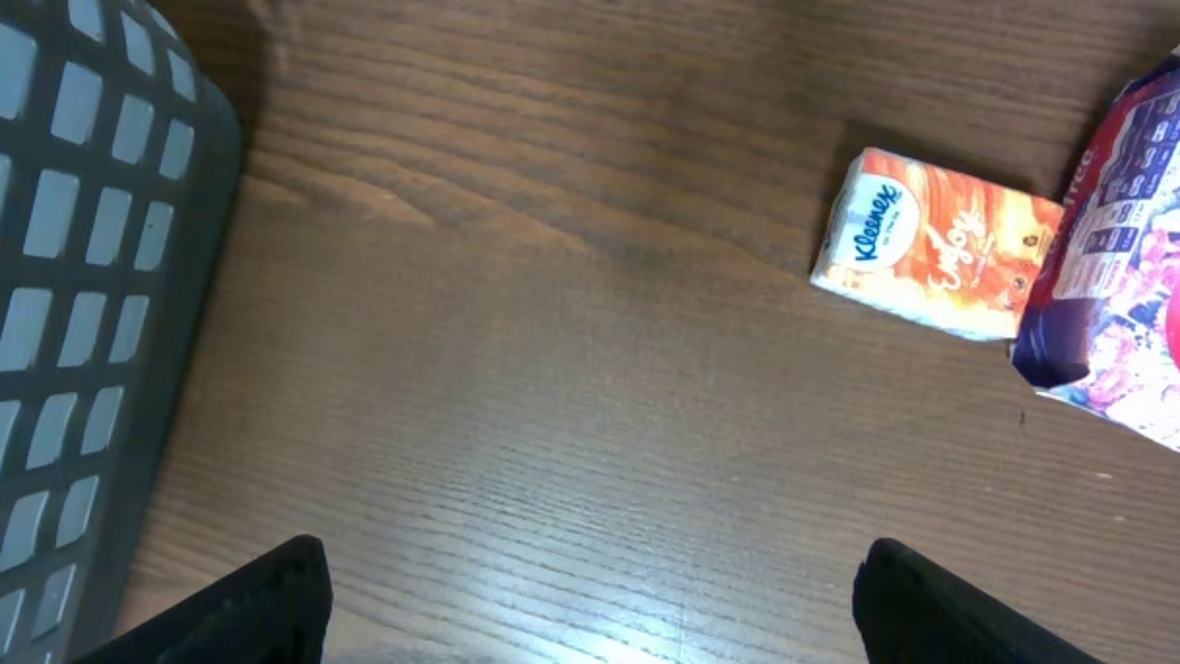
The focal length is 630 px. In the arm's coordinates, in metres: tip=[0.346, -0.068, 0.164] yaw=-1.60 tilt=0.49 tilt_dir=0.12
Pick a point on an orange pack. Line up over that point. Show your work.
Orange pack: at (940, 239)
Going straight down, the gripper lands at: (618, 441)
Gap right in the image ~ 0.118 m
Gap up in the image ~ 0.080 m
Image right, in the arm's axes = (cos(yaw), sin(yaw)) = (cos(-1.60), sin(-1.60)) = (-0.029, -1.000)
Image up, in the arm's axes = (-sin(yaw), cos(yaw)) = (1.000, -0.029)
Move = gap right * image right + gap up * image up = 0.118 * (-0.029, -1.000) + 0.080 * (1.000, -0.029) = (0.077, -0.120) m
Goal = tip + move = (0.346, -0.068) + (0.077, -0.120) = (0.423, -0.188) m
Length of the move = sqrt(0.077**2 + (-0.120)**2) = 0.143 m
Lined up already (within 0.02 m)? 0.143 >= 0.02, so no
